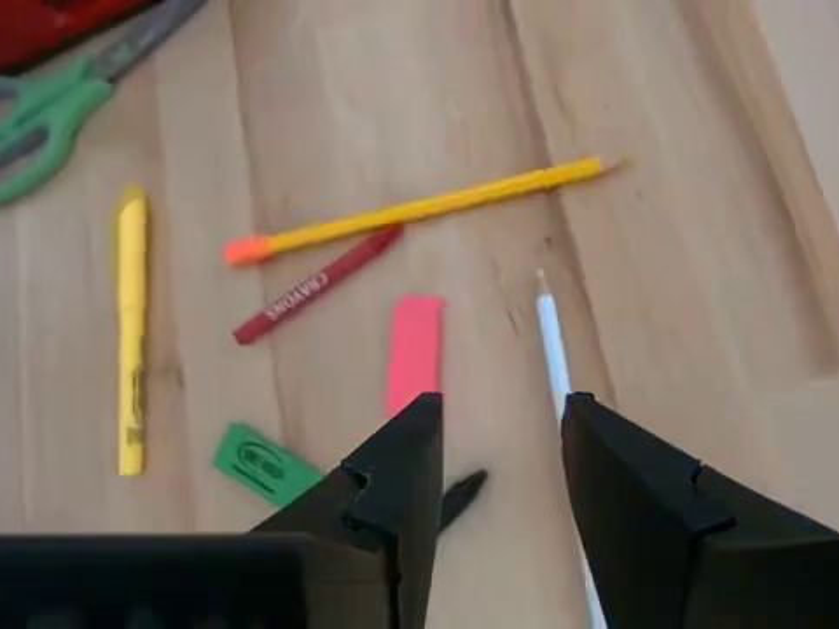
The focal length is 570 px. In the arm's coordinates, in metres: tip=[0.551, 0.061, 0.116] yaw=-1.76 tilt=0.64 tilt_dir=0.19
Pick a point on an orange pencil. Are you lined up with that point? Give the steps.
Orange pencil: at (427, 208)
Going straight down, the gripper lands at: (561, 432)
Gap right in the image ~ -0.051 m
Gap up in the image ~ 0.092 m
Image right, in the arm's axes = (cos(yaw), sin(yaw)) = (cos(-1.76), sin(-1.76)) = (-0.188, -0.982)
Image up, in the arm's axes = (-sin(yaw), cos(yaw)) = (0.982, -0.188)
Move = gap right * image right + gap up * image up = -0.051 * (-0.188, -0.982) + 0.092 * (0.982, -0.188) = (0.100, 0.033) m
Goal = tip + move = (0.551, 0.061) + (0.100, 0.033) = (0.651, 0.094) m
Length of the move = sqrt(0.100**2 + 0.033**2) = 0.105 m
Lined up (within 0.02 m)? 0.105 >= 0.02, so no
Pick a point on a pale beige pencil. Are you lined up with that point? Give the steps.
Pale beige pencil: at (556, 357)
Going straight down, the gripper lands at: (561, 432)
Gap right in the image ~ 0.000 m
Gap up in the image ~ 0.028 m
Image right, in the arm's axes = (cos(yaw), sin(yaw)) = (cos(-1.76), sin(-1.76)) = (-0.188, -0.982)
Image up, in the arm's axes = (-sin(yaw), cos(yaw)) = (0.982, -0.188)
Move = gap right * image right + gap up * image up = 0.000 * (-0.188, -0.982) + 0.028 * (0.982, -0.188) = (0.027, -0.005) m
Goal = tip + move = (0.551, 0.061) + (0.027, -0.005) = (0.578, 0.056) m
Length of the move = sqrt(0.027**2 + (-0.005)**2) = 0.027 m
Lined up (within 0.02 m)? 0.027 >= 0.02, so no
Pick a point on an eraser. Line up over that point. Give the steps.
Eraser: at (411, 355)
Going straight down, the gripper lands at: (561, 432)
Gap right in the image ~ -0.058 m
Gap up in the image ~ 0.031 m
Image right, in the arm's axes = (cos(yaw), sin(yaw)) = (cos(-1.76), sin(-1.76)) = (-0.188, -0.982)
Image up, in the arm's axes = (-sin(yaw), cos(yaw)) = (0.982, -0.188)
Move = gap right * image right + gap up * image up = -0.058 * (-0.188, -0.982) + 0.031 * (0.982, -0.188) = (0.041, 0.051) m
Goal = tip + move = (0.551, 0.061) + (0.041, 0.051) = (0.592, 0.112) m
Length of the move = sqrt(0.041**2 + 0.051**2) = 0.065 m
Lined up to begin with (within 0.02 m)? 0.065 >= 0.02, so no
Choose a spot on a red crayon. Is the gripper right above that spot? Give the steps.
Red crayon: at (305, 297)
Going straight down, the gripper lands at: (561, 432)
Gap right in the image ~ -0.108 m
Gap up in the image ~ 0.058 m
Image right, in the arm's axes = (cos(yaw), sin(yaw)) = (cos(-1.76), sin(-1.76)) = (-0.188, -0.982)
Image up, in the arm's axes = (-sin(yaw), cos(yaw)) = (0.982, -0.188)
Move = gap right * image right + gap up * image up = -0.108 * (-0.188, -0.982) + 0.058 * (0.982, -0.188) = (0.077, 0.095) m
Goal = tip + move = (0.551, 0.061) + (0.077, 0.095) = (0.628, 0.156) m
Length of the move = sqrt(0.077**2 + 0.095**2) = 0.122 m
Lined up (within 0.02 m)? 0.122 >= 0.02, so no
